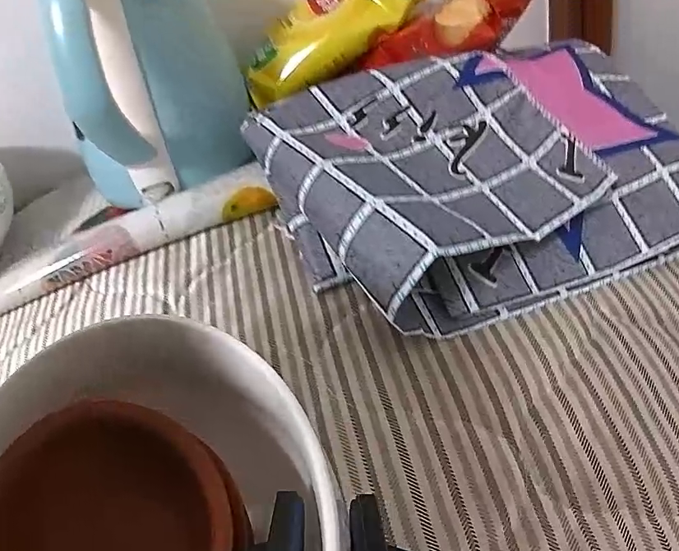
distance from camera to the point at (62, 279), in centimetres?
around 33.2 centimetres

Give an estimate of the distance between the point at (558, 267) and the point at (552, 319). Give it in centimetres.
around 3.4 centimetres

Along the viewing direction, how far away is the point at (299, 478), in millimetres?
around 107 millimetres

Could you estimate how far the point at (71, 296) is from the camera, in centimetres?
around 33.3 centimetres

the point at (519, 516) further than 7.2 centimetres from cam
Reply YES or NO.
YES

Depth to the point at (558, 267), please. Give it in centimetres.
around 26.4 centimetres

